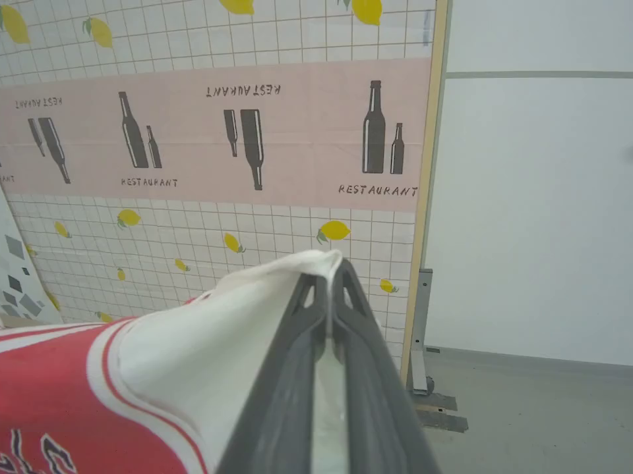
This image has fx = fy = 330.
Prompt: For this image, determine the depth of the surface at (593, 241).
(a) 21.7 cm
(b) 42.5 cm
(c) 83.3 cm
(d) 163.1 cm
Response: c

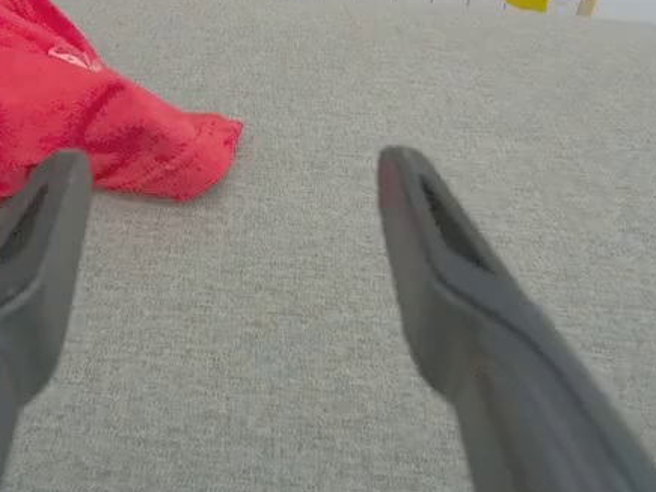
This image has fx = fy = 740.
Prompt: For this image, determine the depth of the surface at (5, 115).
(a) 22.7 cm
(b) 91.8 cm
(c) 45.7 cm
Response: a

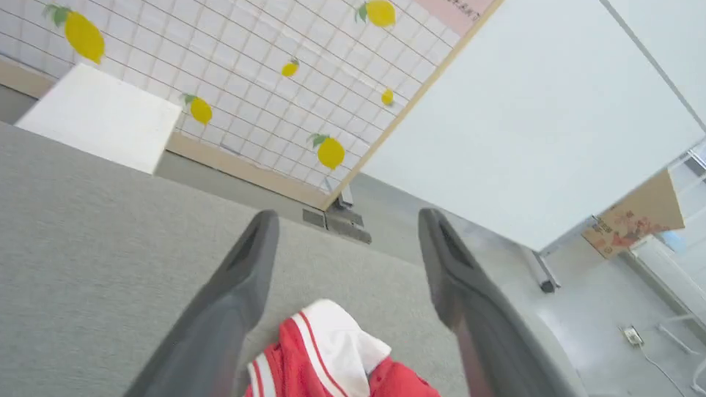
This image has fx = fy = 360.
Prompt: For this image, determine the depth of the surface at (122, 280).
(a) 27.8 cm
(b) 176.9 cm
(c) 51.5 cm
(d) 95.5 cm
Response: a

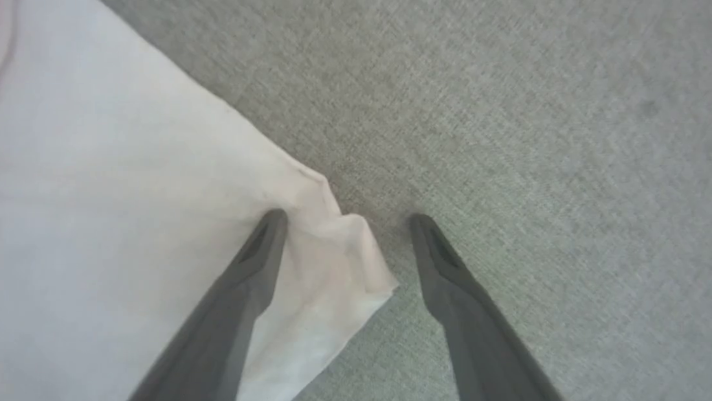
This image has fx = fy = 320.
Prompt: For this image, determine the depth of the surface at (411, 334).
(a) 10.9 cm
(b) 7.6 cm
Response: a

